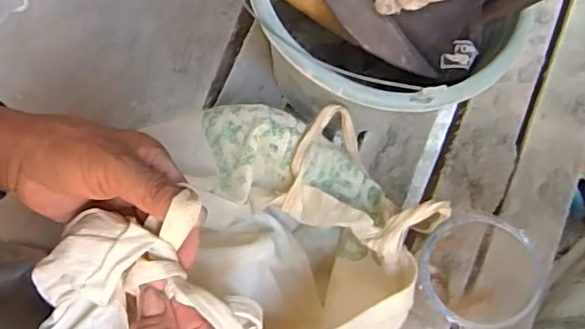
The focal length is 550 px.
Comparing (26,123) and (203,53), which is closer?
(26,123)

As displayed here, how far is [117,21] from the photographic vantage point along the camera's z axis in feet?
5.373

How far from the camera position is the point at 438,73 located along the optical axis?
52.0 centimetres

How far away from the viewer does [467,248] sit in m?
0.597

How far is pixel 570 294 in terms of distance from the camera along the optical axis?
1.264 m

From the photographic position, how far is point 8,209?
25.33 inches

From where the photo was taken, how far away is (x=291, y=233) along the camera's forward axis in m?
0.553

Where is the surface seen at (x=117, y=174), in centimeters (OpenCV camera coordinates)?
(-10.4, 0.6, 31.5)

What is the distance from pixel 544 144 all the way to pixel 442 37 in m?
0.230

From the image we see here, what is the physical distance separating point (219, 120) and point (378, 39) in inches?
6.01

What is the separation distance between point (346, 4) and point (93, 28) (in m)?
1.334

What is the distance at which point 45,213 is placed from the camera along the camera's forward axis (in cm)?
34.7

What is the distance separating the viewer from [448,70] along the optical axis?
525 millimetres

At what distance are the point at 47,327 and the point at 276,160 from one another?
24.1 centimetres

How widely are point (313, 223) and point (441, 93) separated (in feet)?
0.486

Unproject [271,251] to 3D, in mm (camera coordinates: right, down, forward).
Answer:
(-21, 79, 495)

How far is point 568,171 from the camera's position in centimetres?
65.7

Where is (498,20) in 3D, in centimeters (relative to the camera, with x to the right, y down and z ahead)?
(17.5, -12.3, 53.3)

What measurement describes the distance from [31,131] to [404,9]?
336 mm
